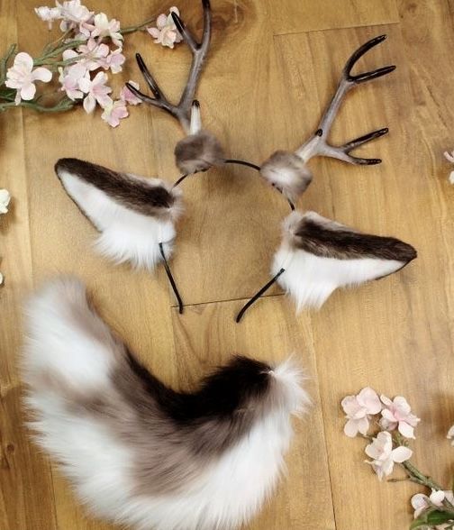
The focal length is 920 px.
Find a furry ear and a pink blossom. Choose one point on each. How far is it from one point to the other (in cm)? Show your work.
Furry ear: at (332, 257), depth ≈ 85.0 cm
Pink blossom: at (25, 77), depth ≈ 91.4 cm
Gap in the image plane ≈ 34.7 cm
Depth gap = 91.4 − 85.0 = 6.4 cm
Total distance = √(gap in the image plane² + depth gap²) = √(34.7² + 6.4²) = 35.3 cm
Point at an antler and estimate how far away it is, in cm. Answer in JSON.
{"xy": [333, 108], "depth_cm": 93.7}
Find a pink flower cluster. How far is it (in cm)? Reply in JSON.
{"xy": [386, 423], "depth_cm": 91.4}
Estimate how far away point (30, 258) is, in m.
0.940
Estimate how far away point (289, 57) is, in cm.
96.6
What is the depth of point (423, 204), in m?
0.949
